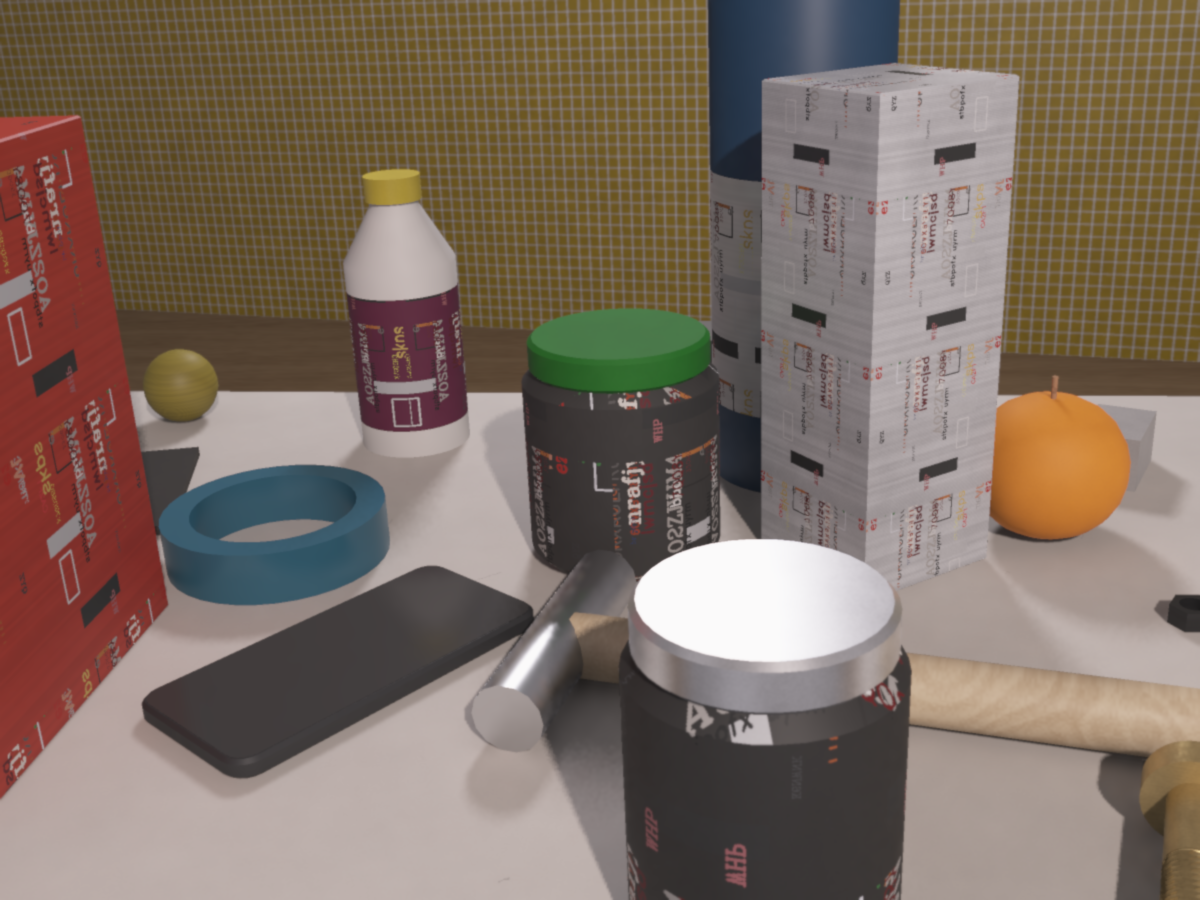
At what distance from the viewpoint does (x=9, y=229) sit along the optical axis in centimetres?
46.9

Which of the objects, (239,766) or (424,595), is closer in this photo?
(239,766)

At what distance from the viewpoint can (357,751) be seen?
0.485 metres

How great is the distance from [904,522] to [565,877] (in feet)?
0.746

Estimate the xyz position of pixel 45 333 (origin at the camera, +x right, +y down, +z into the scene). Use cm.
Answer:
(-20.0, -4.2, 49.3)

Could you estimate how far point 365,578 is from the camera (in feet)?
2.006

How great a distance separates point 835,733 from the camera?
328mm

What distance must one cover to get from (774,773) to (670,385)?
26.1 centimetres

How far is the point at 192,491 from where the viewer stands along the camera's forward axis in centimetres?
65.2

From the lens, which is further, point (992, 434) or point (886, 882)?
point (992, 434)

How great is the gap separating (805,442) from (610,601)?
0.364 feet

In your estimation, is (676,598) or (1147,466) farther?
(1147,466)

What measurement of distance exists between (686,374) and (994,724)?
0.191 metres

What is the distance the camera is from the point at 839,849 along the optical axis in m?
0.341

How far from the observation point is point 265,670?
0.524 metres

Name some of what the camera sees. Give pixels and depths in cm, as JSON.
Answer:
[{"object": "box", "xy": [884, 310], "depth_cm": 52.6}]

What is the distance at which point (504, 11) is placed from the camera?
11.897 feet

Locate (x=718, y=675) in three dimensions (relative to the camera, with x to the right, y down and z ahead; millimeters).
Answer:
(28, 54, 326)
